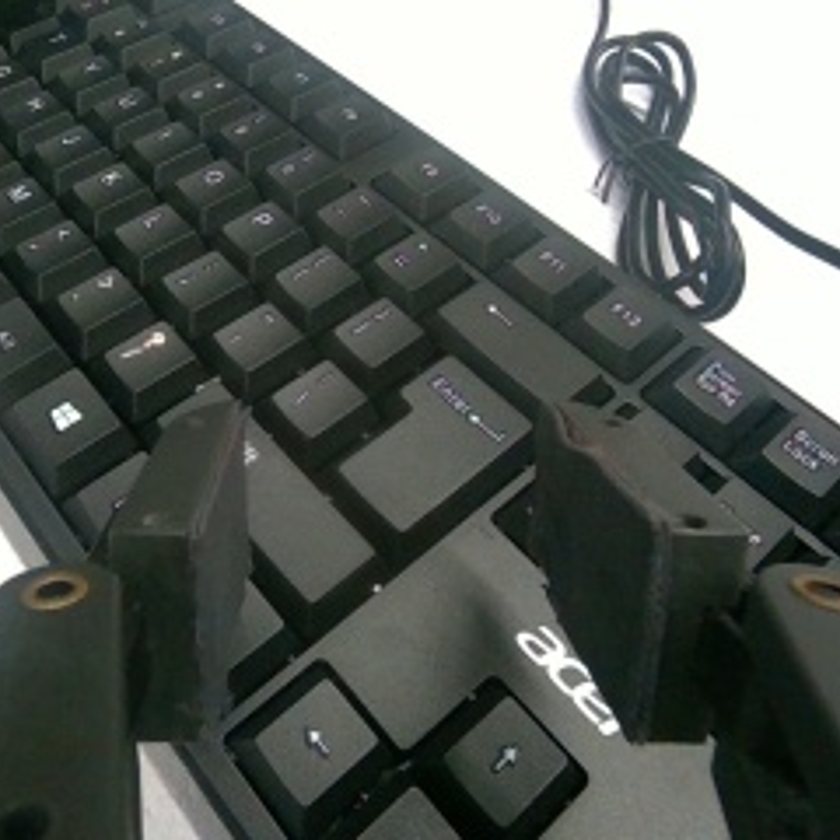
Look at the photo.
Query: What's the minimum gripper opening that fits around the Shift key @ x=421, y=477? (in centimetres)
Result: About 2 cm.
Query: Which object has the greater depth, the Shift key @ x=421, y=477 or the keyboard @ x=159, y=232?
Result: The keyboard.
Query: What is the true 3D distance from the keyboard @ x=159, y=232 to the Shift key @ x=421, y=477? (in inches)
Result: About 3 in.
